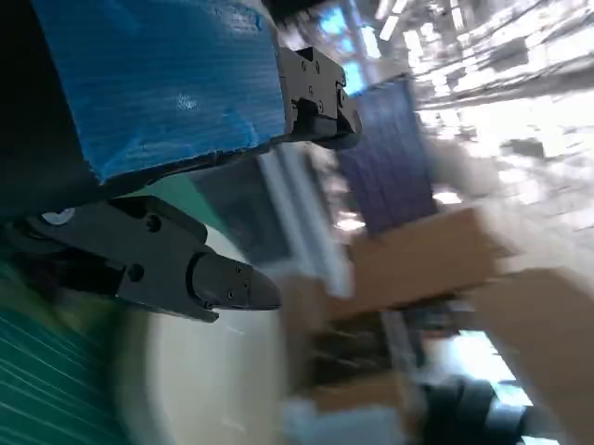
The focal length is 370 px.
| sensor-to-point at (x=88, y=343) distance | 9.9 in |
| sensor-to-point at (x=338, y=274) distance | 62.2 in |
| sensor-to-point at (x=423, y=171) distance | 62.8 in |
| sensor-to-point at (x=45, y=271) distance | 9.3 in |
